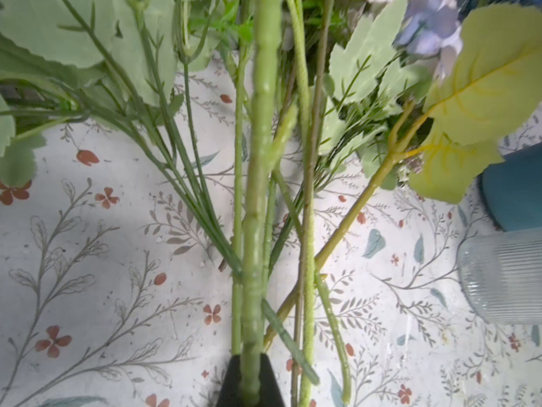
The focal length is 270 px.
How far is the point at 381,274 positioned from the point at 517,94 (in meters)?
0.180

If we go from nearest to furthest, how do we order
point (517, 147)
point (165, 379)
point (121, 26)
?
point (121, 26)
point (165, 379)
point (517, 147)

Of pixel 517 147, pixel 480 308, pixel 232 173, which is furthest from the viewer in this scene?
pixel 517 147

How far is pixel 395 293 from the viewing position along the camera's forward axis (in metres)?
0.246

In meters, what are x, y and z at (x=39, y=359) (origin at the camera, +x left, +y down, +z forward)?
(0.114, 0.071, 0.118)

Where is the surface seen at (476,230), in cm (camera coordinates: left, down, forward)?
(-24.0, 3.0, 33.7)

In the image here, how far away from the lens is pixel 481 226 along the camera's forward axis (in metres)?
0.344

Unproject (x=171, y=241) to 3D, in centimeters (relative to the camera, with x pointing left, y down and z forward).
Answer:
(6.4, 2.3, 16.5)

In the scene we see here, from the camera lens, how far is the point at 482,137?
261 millimetres

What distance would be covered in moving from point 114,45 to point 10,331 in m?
0.133

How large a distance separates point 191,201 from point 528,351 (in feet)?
1.322

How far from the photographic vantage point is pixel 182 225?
0.171m

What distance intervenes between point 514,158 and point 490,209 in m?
0.060

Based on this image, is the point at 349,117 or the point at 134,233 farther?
the point at 349,117

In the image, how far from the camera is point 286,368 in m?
0.177

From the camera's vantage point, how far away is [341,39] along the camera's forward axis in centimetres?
20.0

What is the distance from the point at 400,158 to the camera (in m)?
0.218

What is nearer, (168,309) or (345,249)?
(168,309)

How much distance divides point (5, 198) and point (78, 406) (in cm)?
10.7

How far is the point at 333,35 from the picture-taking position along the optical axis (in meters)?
0.200

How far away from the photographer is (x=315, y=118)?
0.176m

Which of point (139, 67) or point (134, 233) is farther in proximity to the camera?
point (134, 233)

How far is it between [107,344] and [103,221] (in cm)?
6.4
